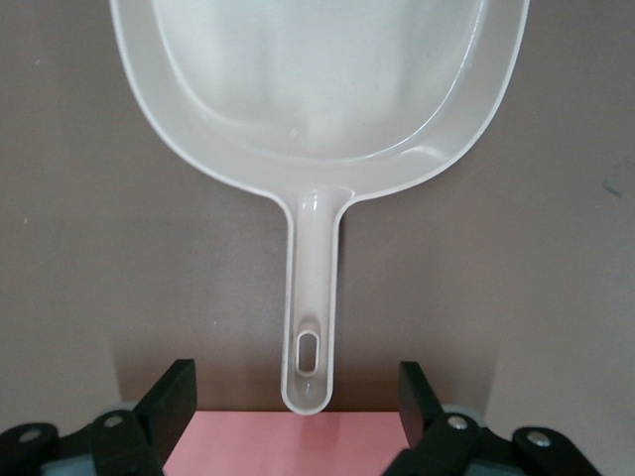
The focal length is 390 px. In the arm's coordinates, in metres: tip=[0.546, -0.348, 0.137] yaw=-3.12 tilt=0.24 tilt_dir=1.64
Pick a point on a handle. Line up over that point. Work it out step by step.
Handle: pixel (316, 213)
Going straight down, the gripper lands at: (301, 310)
Gap right in the picture ≈ 0.010 m
Gap up in the picture ≈ 0.056 m
Picture right, in the arm's axes = (cos(yaw), sin(yaw)) = (cos(-3.12), sin(-3.12)) = (-1.000, -0.022)
Picture up, in the arm's axes = (-sin(yaw), cos(yaw)) = (0.022, -1.000)
Move = gap right × picture right + gap up × picture up = 0.010 × (-1.000, -0.022) + 0.056 × (0.022, -1.000) = (-0.009, -0.056) m
New position = tip + move = (0.546, -0.348) + (-0.009, -0.056) = (0.537, -0.404) m
Distance to move = √((-0.009)² + (-0.056)²) = 0.057 m
Lined up before the move (within 0.02 m)? 0.057 ≥ 0.02, so no
